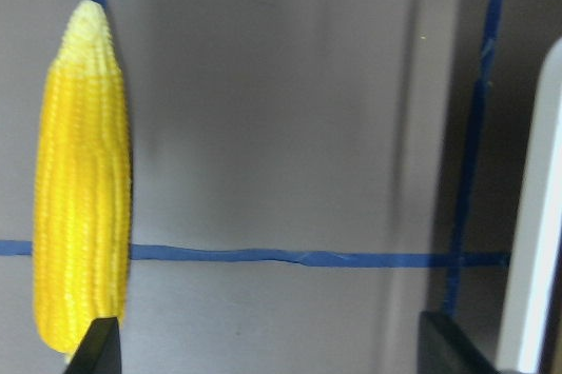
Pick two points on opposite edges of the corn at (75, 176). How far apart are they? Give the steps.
Real size ~ 4.7 cm
Endpoints: (36, 176), (130, 178)
Apparent size = sqrt((130 - 36)**2 + (178 - 176)**2) = 94 px
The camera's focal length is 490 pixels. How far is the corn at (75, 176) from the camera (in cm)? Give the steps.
Distance from the camera = focal length * real size / apparent size = 490 * 4.7 / 94 = 24.5 cm
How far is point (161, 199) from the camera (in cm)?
29.9
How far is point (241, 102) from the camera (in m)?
0.294
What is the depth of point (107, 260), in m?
0.254
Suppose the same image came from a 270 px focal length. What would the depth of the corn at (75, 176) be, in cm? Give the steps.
Distance from the camera = focal length * real size / apparent size = 270 * 4.7 / 94 = 13.5 cm
